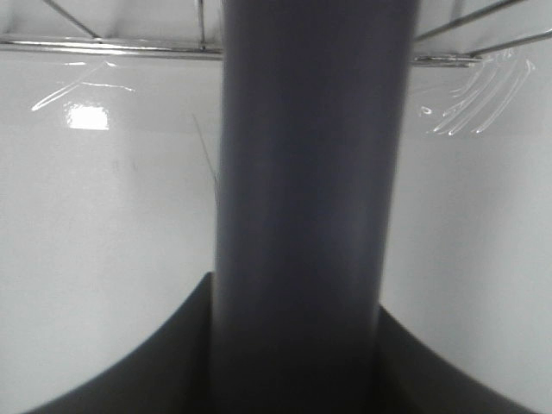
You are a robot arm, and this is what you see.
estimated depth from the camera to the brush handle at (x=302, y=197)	7.7 cm
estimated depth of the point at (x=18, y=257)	18.4 cm
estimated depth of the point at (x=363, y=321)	8.8 cm
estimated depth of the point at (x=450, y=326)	21.9 cm
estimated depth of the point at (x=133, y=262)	19.1 cm
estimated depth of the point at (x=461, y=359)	22.4 cm
